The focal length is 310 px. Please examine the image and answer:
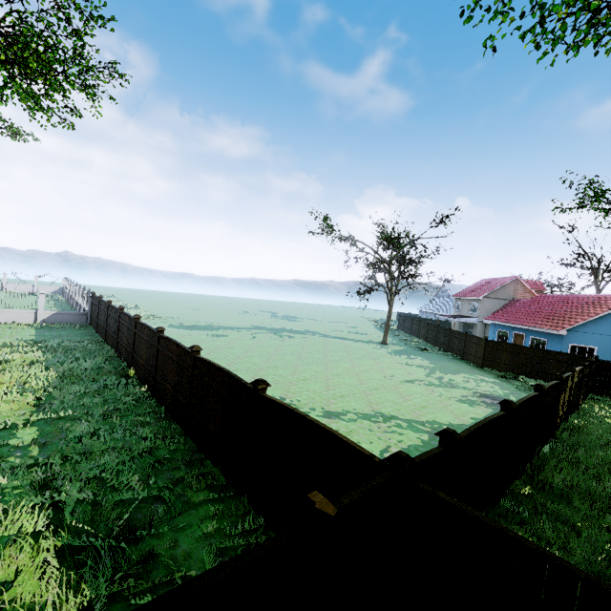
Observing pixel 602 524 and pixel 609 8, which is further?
pixel 602 524

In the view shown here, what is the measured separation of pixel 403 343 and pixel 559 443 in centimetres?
2407

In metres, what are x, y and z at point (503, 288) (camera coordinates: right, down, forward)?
(26.12, -2.20, 40.28)

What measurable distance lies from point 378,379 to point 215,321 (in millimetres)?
23186

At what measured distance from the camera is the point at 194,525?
5.56m

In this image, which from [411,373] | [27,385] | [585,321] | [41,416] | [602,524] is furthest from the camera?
[585,321]

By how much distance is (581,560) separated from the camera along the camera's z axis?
5.64 metres

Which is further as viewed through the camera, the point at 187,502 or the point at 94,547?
the point at 187,502

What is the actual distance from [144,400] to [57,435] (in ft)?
8.81

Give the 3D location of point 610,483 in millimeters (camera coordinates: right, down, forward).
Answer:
(8214, 4795, 8227)

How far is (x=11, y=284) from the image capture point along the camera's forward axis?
4134 centimetres

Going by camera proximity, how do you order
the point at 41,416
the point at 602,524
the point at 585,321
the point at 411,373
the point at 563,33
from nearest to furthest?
the point at 563,33, the point at 602,524, the point at 41,416, the point at 411,373, the point at 585,321

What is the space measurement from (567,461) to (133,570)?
1157 cm

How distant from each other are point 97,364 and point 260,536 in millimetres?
11872

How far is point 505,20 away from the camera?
7004 mm

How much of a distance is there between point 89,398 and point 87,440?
3.00 metres

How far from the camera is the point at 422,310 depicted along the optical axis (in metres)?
66.8

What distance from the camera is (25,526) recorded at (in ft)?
16.5

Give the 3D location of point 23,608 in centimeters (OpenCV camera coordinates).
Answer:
(-364, 391, 394)

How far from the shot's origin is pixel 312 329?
126ft

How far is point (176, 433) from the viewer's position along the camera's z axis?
28.0ft

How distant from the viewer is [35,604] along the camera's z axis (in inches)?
158
